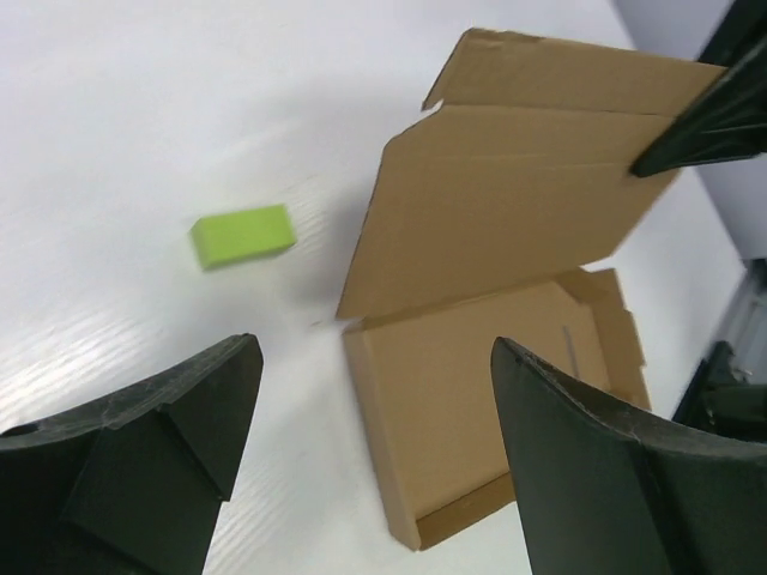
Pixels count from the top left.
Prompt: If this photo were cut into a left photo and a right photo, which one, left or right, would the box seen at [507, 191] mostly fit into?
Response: Right.

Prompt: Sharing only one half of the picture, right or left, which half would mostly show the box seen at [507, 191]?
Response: Right.

